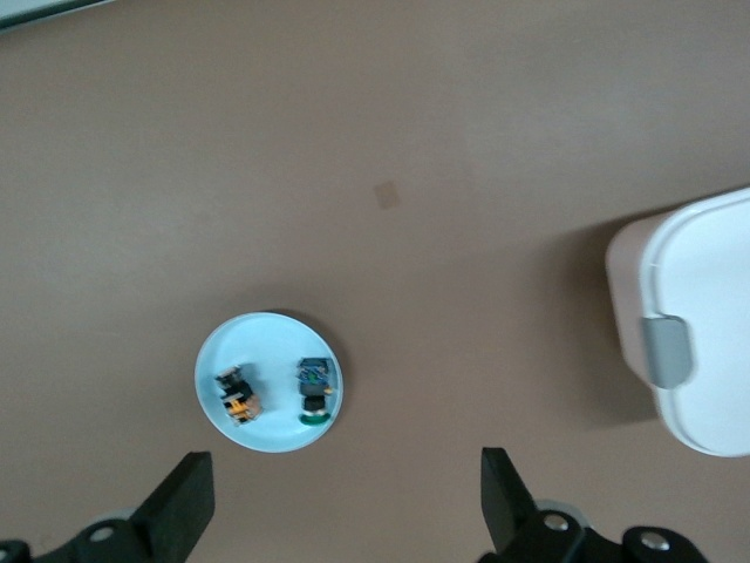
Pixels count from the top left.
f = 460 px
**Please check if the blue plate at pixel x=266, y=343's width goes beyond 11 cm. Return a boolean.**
True

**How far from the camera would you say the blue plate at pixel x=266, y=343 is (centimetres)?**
Approximately 57.1 cm.

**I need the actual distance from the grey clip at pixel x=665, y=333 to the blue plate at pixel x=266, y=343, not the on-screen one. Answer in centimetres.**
Approximately 43.0 cm.

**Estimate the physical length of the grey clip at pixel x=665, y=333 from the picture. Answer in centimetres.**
Approximately 6.6 cm.

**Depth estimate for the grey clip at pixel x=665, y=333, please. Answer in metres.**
Approximately 0.390 m.

